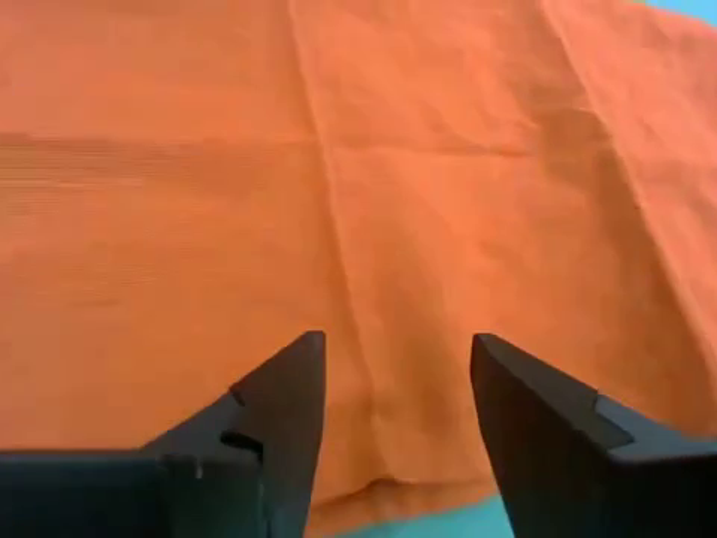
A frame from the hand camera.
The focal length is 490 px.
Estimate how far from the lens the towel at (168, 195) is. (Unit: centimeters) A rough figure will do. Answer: Roughly 15 cm.
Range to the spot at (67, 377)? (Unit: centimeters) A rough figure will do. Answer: It's 12 cm away.
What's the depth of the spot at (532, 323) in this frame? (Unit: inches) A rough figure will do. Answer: Maybe 7 in.
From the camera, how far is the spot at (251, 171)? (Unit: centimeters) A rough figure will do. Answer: Close to 16 cm.
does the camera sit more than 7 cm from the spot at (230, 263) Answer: Yes.
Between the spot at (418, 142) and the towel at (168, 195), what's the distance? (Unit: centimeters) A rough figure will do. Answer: Approximately 9 cm.
